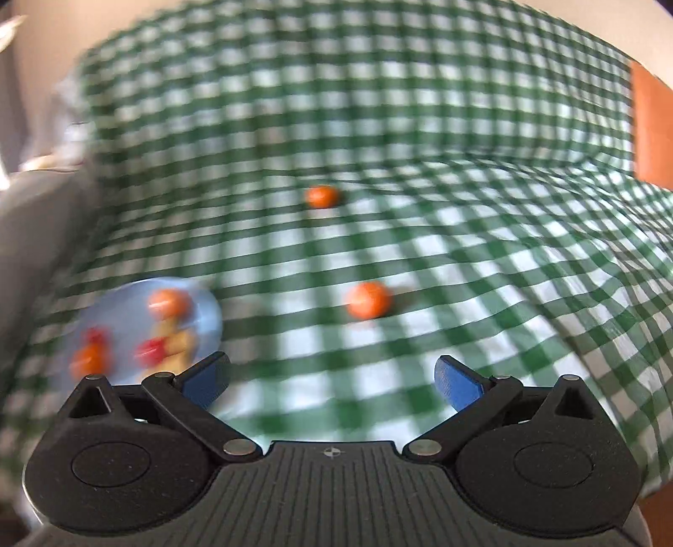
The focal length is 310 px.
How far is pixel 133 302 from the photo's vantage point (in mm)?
326

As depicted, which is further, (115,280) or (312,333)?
(115,280)

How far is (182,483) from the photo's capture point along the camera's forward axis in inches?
1.70

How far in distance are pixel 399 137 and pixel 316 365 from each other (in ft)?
1.58

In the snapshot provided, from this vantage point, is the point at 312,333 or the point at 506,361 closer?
the point at 506,361

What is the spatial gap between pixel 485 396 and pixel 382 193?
1.524 feet

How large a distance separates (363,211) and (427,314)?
0.22 meters

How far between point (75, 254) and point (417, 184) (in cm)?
60.8

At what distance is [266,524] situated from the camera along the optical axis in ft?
0.12

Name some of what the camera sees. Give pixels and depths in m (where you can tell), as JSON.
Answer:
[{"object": "orange-brown panel", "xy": [651, 126]}, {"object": "plate", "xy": [122, 307], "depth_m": 0.319}]

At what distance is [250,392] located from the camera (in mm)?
254

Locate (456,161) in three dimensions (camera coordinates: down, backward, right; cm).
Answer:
(-24.6, -57.2, 24.8)

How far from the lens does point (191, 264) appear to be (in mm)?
403

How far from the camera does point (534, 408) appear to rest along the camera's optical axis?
0.244ft

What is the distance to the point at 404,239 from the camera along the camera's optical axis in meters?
0.41

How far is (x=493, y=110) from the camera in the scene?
52.7cm

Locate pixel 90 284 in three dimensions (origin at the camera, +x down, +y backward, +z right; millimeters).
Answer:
(2, -375, -371)

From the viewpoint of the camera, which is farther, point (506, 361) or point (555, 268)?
point (555, 268)
